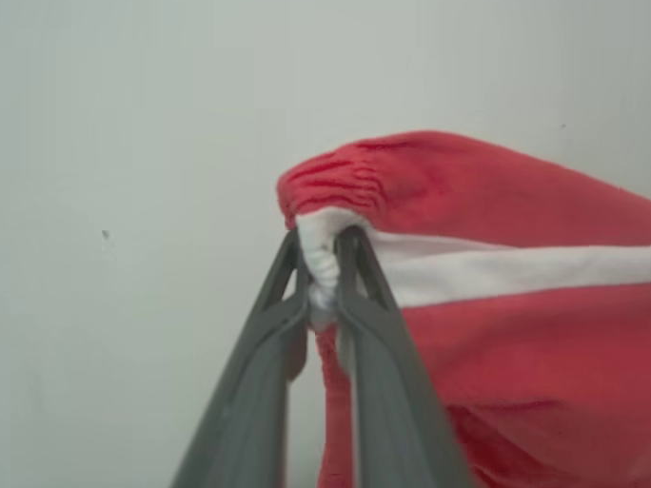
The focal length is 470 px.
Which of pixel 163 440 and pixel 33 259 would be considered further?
pixel 163 440

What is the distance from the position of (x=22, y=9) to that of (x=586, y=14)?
627 mm

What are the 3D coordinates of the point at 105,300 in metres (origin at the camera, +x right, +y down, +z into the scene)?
(-0.184, 0.047, 0.385)

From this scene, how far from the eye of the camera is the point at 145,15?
0.349 meters

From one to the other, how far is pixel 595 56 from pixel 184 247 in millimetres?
584

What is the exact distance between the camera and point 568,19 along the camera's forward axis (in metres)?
0.567

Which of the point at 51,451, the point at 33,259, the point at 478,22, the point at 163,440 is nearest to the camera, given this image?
the point at 33,259

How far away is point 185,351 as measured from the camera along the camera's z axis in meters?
0.430

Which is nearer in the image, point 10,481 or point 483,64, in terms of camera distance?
point 10,481

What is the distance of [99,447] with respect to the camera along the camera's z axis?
0.412 meters

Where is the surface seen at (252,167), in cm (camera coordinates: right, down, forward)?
(-6.6, -7.0, 42.0)

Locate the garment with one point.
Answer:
(562, 379)

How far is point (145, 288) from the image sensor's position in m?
0.398

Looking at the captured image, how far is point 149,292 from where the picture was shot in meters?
0.402

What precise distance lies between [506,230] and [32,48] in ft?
1.142

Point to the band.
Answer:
(562, 268)

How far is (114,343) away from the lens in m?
0.397

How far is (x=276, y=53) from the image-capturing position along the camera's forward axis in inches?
15.96
